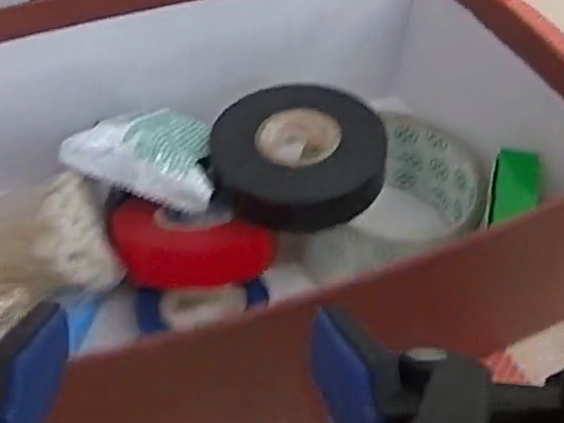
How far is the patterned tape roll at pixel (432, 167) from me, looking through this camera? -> 34.5 cm
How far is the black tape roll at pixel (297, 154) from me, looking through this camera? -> 30.9 cm
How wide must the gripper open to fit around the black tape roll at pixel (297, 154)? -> 7.2 cm
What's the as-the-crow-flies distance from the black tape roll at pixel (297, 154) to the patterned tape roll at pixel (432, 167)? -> 8.0 cm
